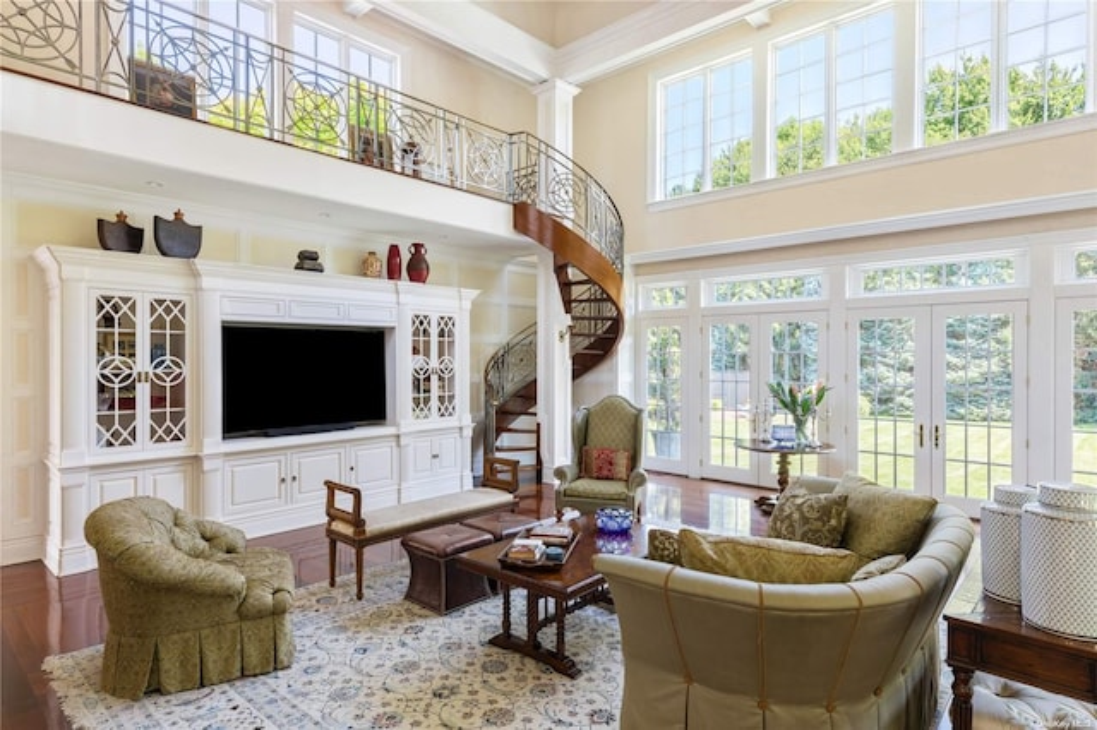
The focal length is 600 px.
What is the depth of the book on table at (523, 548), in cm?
330.1
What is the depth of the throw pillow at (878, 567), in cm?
222.5
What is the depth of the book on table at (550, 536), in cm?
360.0
